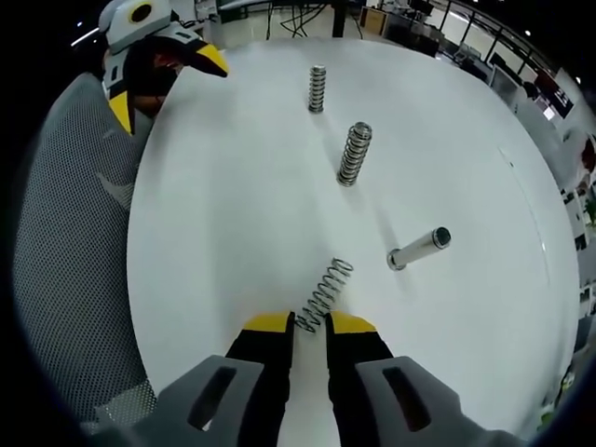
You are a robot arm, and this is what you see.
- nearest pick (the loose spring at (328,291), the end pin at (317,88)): loose spring
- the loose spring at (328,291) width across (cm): 1.6
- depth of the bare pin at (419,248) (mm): 99
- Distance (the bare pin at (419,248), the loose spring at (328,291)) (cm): 6.6
